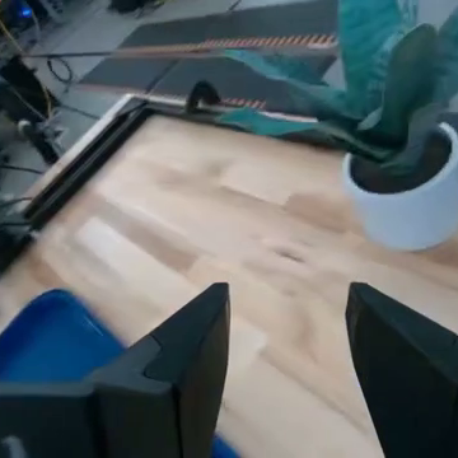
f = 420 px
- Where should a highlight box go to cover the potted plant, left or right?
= right
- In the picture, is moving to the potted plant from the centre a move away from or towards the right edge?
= towards
